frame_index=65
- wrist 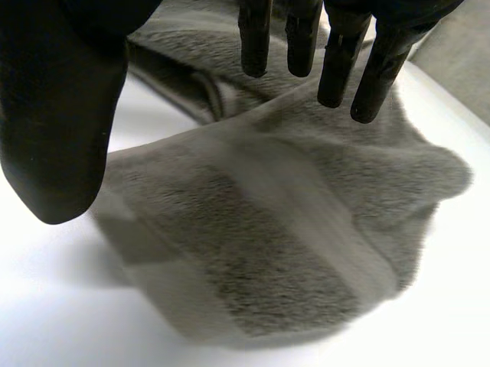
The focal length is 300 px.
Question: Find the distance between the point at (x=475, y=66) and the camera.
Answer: ~74.6 centimetres

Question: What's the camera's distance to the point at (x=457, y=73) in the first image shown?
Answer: ~78.4 centimetres

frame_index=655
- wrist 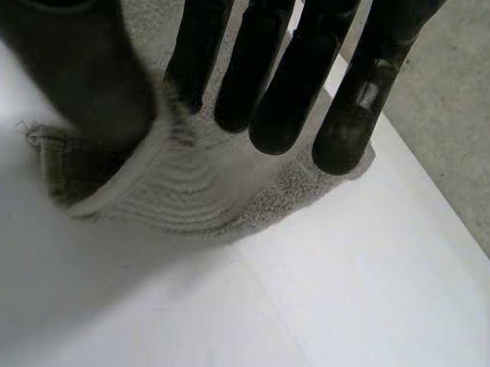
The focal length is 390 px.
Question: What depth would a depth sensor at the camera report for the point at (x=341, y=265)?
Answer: ~27.7 centimetres

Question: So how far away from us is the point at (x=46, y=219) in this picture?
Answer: ~14.1 centimetres

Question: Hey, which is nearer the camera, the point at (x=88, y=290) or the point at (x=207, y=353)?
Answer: the point at (x=88, y=290)

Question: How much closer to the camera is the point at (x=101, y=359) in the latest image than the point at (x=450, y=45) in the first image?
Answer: 67.6 centimetres

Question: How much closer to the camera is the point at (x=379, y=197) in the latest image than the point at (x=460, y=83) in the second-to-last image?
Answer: 36.3 centimetres

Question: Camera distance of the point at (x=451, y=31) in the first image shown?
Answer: ~80.8 centimetres

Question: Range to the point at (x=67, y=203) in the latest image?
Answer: ~14.9 centimetres

